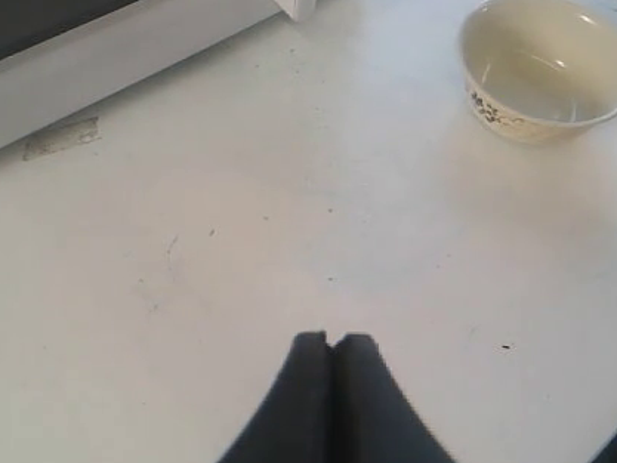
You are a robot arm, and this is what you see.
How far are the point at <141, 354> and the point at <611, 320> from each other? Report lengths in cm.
27.9 cm
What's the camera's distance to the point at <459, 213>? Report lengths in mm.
483 mm
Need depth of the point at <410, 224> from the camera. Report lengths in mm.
475 mm
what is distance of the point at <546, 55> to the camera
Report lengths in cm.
54.5 cm
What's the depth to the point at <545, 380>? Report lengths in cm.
41.9 cm
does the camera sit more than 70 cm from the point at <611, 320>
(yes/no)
No
